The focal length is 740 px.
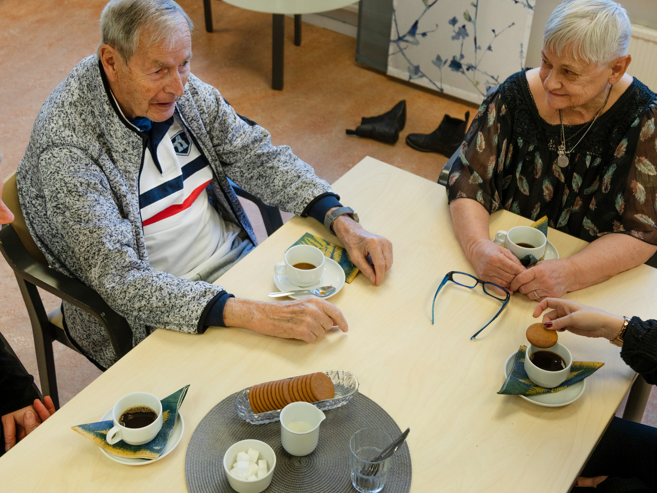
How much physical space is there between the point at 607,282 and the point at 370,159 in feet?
2.51

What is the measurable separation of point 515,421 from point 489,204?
689mm

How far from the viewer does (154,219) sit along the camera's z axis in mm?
1903

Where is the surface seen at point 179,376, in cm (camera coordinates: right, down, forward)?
(-29, 25, 145)

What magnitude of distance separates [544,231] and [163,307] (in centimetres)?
92

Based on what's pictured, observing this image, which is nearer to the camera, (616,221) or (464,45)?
(616,221)

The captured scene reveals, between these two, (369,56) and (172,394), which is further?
(369,56)

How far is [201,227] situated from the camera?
203 centimetres

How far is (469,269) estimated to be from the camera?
1.75 metres

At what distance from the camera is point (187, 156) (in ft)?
6.49

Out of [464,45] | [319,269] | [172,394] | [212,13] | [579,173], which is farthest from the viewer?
[212,13]

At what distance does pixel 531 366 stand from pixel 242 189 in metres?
1.04

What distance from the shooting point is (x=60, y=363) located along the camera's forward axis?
2558mm

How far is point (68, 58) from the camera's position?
426cm

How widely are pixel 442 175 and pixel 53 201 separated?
41.1 inches

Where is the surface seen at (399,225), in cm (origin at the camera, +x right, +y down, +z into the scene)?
(18, -5, 189)

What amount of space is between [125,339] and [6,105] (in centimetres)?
259

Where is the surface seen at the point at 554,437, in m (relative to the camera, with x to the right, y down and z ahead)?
(0.42, 0.36, 1.37)

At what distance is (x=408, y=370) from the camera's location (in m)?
1.49

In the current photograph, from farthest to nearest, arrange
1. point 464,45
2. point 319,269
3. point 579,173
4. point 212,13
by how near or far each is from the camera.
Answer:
point 212,13 → point 464,45 → point 579,173 → point 319,269

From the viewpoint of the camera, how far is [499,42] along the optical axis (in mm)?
3804

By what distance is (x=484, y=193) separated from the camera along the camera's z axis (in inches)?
75.3

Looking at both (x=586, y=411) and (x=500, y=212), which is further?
(x=500, y=212)
